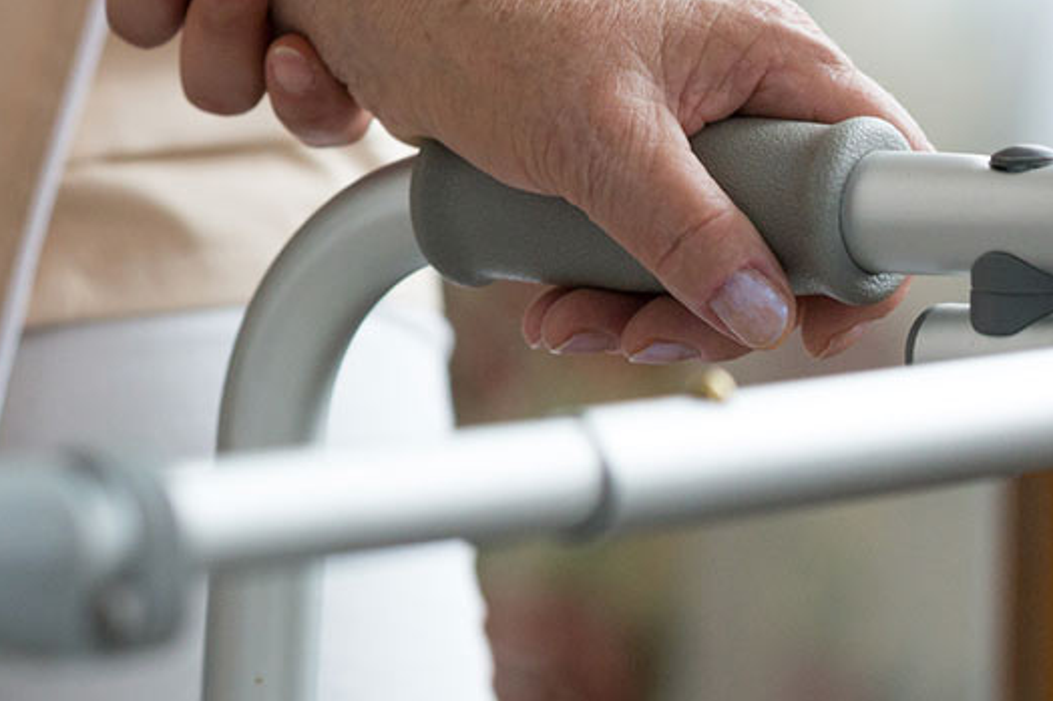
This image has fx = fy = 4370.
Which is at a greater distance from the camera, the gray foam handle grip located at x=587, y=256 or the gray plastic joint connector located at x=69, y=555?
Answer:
The gray foam handle grip is deeper.
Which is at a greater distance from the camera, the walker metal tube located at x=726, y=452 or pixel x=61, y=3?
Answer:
Pixel x=61, y=3 is deeper.
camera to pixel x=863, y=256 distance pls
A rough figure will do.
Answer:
Close to 107 cm.
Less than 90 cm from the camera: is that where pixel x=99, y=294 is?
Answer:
no
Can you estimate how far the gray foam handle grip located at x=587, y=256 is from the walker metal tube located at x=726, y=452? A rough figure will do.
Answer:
roughly 19 cm
